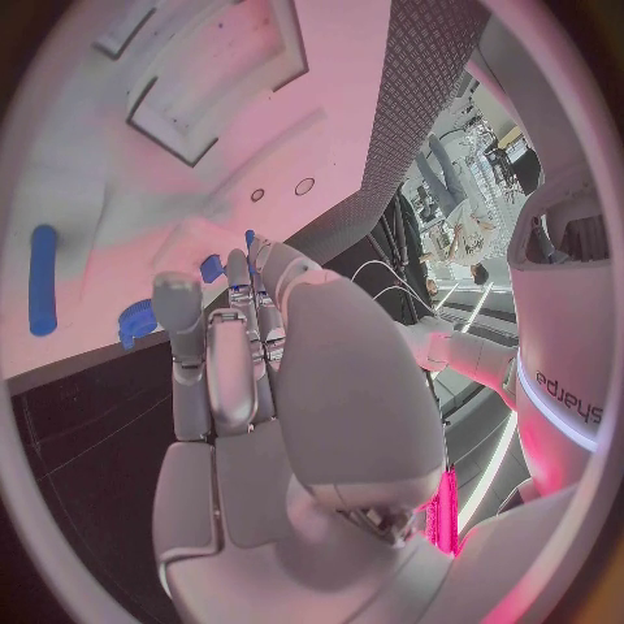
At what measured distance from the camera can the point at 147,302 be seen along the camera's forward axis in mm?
154

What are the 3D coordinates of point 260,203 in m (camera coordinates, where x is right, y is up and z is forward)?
(-0.042, 0.079, 0.147)

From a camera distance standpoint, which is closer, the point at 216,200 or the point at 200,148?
the point at 200,148

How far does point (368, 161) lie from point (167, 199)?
8.46 inches

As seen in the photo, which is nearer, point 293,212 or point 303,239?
point 293,212

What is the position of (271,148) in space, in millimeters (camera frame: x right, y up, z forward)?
(-24, 89, 100)

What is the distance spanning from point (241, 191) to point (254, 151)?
0.033 meters

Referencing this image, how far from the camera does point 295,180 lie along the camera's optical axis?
14.7 centimetres

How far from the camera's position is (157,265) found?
0.125 m

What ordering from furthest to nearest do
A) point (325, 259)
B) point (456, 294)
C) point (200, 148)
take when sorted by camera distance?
point (456, 294) → point (325, 259) → point (200, 148)

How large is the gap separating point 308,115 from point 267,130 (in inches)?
1.20

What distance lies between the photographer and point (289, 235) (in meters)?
0.257

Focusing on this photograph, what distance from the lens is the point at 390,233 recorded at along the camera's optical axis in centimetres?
70.5

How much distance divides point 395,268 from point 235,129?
72.3 cm

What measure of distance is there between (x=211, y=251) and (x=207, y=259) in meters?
0.010

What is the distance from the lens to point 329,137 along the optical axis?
4.63 inches

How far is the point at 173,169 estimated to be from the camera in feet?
0.233

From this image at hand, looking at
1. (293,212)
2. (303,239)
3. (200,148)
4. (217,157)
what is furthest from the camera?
(303,239)

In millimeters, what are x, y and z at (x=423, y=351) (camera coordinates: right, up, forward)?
(292, -82, 381)

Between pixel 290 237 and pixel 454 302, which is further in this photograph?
pixel 454 302

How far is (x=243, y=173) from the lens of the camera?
10.6cm

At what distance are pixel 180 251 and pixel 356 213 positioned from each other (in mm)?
333

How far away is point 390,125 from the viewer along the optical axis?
0.133 metres
